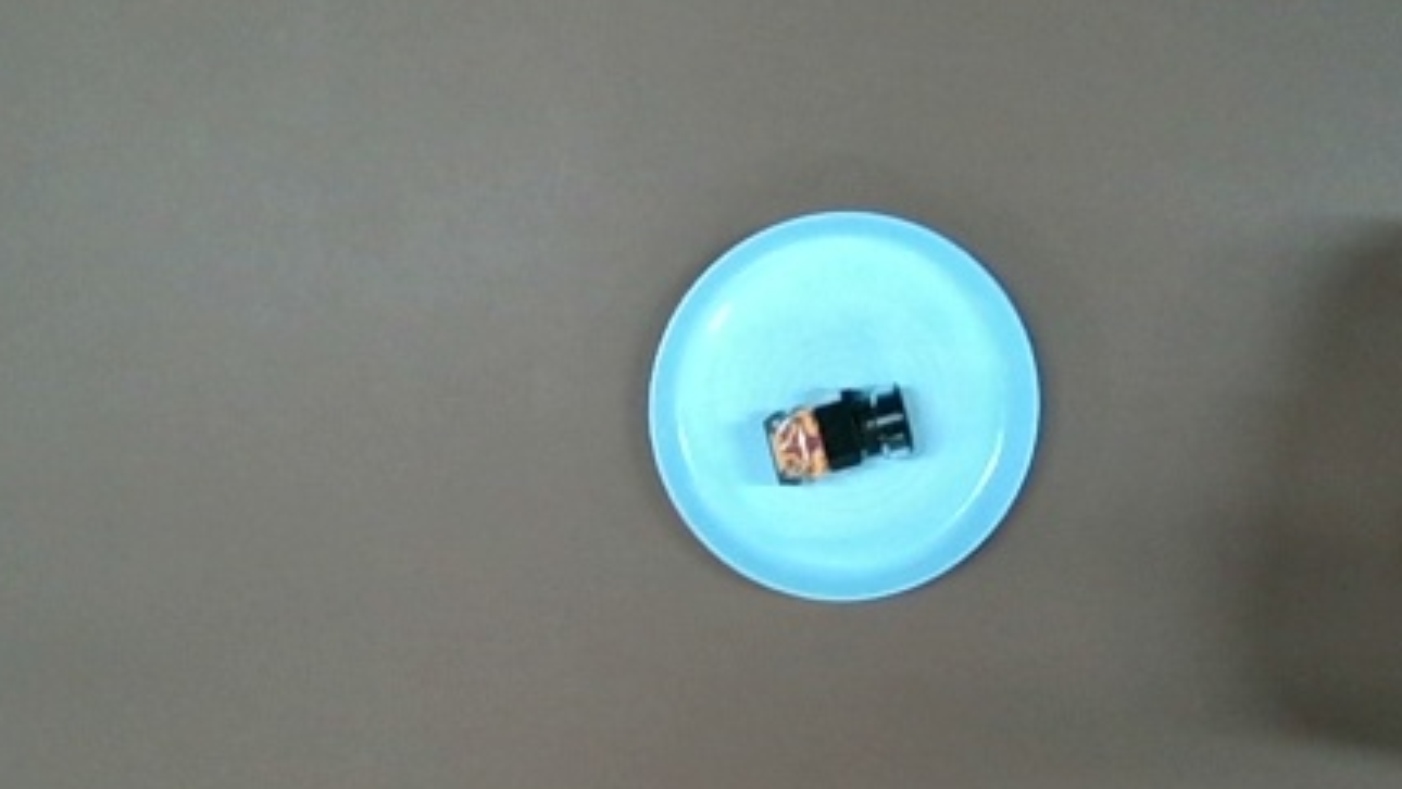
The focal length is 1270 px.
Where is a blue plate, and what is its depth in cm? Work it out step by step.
Pixel: (836, 301)
Edge pixels: (650, 405), (1041, 405)
Span in pixels = 1041 - 650 = 391 px
True span ≈ 18.7 cm
Distance = focal length * true span / span in pixels = 1270 * 18.7 / 391 = 60.7 cm
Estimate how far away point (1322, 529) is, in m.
0.61
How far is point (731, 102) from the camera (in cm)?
60.4
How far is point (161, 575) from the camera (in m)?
0.66
